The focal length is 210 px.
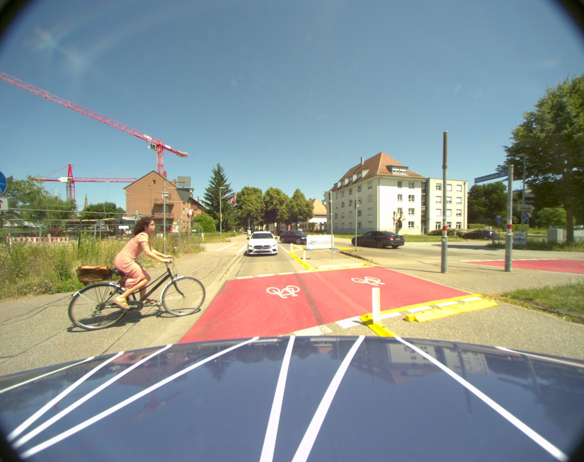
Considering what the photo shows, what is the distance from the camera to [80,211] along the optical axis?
45.3 m

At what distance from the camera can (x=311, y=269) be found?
8.43 meters

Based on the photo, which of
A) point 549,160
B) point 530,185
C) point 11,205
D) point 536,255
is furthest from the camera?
point 11,205

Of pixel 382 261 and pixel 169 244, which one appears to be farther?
pixel 169 244

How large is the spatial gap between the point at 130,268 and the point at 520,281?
33.4 feet

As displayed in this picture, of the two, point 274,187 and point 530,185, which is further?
point 274,187

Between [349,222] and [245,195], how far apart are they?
1565 inches

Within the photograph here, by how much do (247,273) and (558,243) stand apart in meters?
21.5

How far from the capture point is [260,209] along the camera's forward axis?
216 ft

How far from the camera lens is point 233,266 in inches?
359

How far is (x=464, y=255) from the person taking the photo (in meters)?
13.3

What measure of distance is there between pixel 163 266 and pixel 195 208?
46648mm

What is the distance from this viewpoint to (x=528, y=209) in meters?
14.7

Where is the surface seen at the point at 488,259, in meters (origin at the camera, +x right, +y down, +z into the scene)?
(10.87, 1.44, 11.41)

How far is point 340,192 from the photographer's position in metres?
54.9

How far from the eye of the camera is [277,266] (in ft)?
29.3

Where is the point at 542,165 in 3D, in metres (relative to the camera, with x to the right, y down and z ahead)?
(18.23, -4.92, 14.96)

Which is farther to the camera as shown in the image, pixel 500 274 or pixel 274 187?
pixel 274 187

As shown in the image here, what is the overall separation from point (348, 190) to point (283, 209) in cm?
2476

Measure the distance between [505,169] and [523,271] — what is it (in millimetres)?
13241

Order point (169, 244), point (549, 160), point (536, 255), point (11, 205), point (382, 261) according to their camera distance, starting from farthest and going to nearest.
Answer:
point (11, 205), point (549, 160), point (536, 255), point (169, 244), point (382, 261)

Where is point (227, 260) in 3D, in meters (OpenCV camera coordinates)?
(-3.33, 1.40, 10.45)

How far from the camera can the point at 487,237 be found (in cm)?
2831
